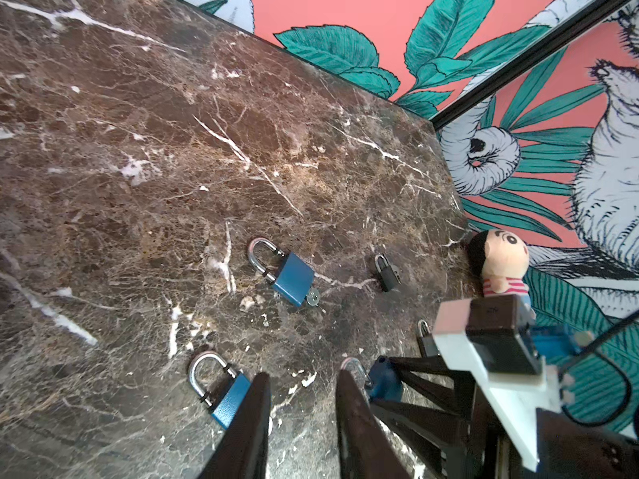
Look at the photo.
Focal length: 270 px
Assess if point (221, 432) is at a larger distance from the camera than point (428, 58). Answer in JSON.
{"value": false}
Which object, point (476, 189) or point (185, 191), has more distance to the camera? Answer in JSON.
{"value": "point (476, 189)"}
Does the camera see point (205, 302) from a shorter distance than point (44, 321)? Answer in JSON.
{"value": false}
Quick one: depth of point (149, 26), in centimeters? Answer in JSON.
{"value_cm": 29.2}
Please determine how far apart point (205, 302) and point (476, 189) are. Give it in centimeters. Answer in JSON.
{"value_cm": 74.9}
